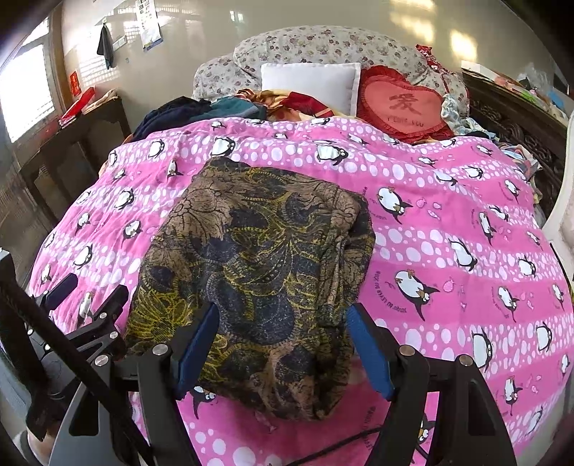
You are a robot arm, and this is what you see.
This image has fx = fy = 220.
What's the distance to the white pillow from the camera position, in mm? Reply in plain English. 652 millimetres from the camera.
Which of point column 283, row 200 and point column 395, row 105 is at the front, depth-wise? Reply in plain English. point column 283, row 200
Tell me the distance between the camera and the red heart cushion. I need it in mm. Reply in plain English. Somewhere near 593 millimetres.
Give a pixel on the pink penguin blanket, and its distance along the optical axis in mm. column 448, row 222, 248 millimetres
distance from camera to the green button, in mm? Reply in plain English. I can't answer that: there isn't a green button in the photo.
